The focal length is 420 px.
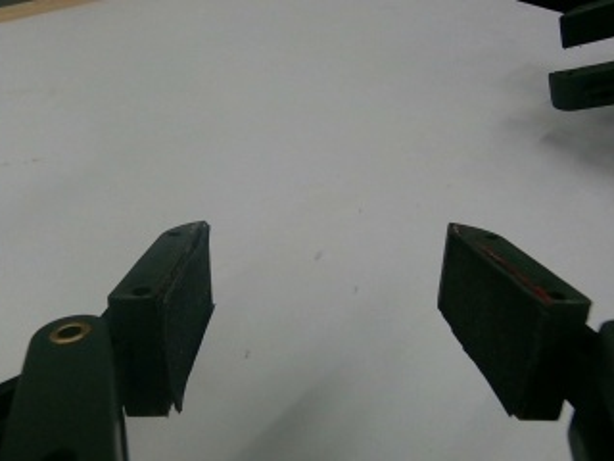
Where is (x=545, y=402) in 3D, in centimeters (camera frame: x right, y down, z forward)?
(4.1, 2.9, 7.3)

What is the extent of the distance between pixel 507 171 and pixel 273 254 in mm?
142

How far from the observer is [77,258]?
0.554ft

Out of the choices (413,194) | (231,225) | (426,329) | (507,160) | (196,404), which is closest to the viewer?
(196,404)

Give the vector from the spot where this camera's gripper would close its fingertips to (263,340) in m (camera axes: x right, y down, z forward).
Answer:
(-0.020, 0.033, 0.038)

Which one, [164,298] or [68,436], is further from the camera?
[164,298]

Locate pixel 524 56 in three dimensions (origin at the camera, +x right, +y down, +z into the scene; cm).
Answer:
(17.4, -13.9, 34.0)

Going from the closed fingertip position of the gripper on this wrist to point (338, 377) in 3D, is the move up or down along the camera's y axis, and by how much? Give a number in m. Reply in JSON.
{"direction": "down", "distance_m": 0.043}

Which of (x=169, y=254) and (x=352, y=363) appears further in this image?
(x=352, y=363)

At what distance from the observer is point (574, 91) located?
23.9 centimetres

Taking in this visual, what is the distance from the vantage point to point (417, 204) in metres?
0.210

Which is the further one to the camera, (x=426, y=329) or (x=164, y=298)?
(x=426, y=329)

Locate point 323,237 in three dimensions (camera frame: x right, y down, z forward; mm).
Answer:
(7, 3, 189)

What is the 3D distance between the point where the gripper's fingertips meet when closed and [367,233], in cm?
8.3

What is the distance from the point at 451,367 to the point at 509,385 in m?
0.079

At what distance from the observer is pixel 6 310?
0.491 feet

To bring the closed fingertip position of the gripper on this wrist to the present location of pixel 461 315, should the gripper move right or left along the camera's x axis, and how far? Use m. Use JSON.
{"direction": "right", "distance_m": 0.030}

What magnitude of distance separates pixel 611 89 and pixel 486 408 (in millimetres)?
192

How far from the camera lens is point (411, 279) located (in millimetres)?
177

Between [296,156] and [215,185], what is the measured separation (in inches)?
1.89

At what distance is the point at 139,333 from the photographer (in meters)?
0.069

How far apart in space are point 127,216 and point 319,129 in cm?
12.0

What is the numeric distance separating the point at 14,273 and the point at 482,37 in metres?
0.379

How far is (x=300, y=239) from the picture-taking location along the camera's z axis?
7.37 inches

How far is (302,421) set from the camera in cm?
13.4

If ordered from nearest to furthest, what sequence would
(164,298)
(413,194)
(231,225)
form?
1. (164,298)
2. (231,225)
3. (413,194)

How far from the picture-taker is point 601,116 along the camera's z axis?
0.934 ft
